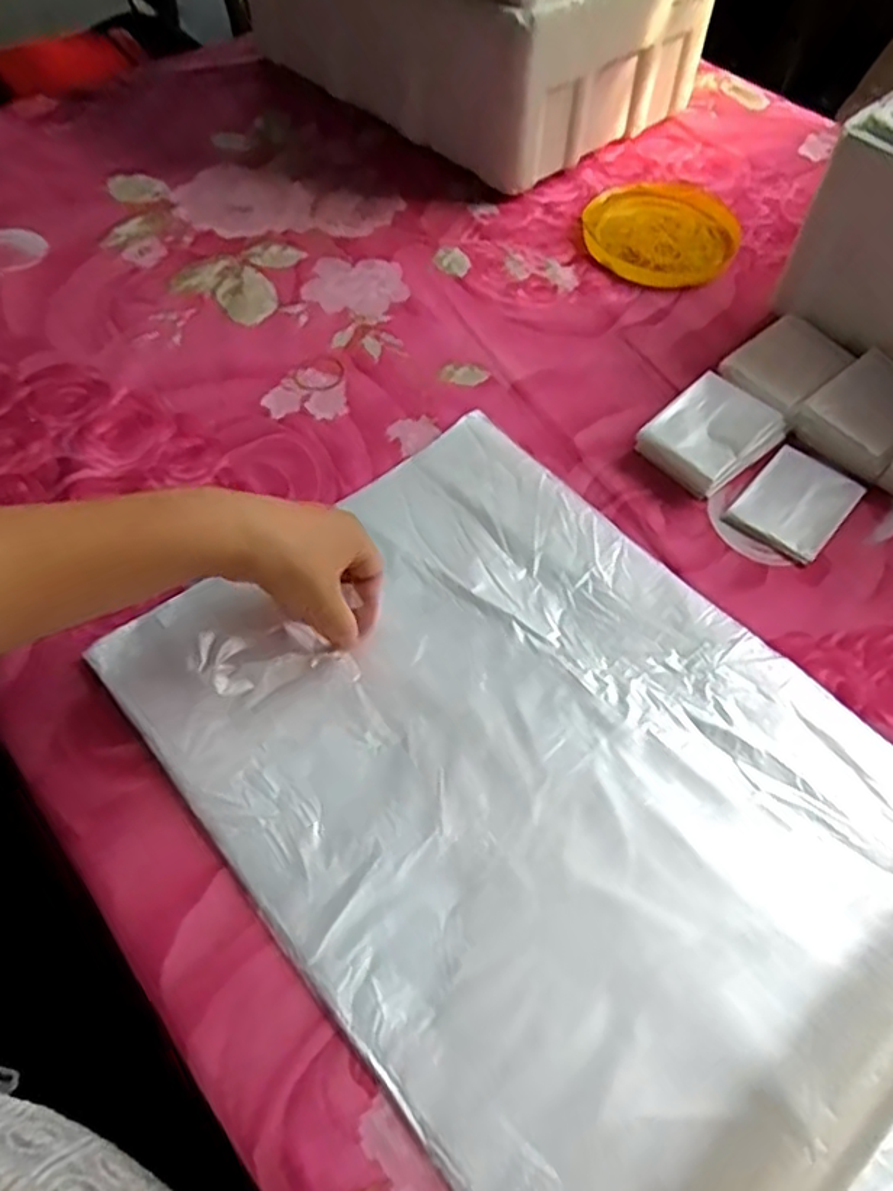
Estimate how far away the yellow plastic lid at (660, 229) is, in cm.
73.4
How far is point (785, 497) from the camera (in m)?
0.562
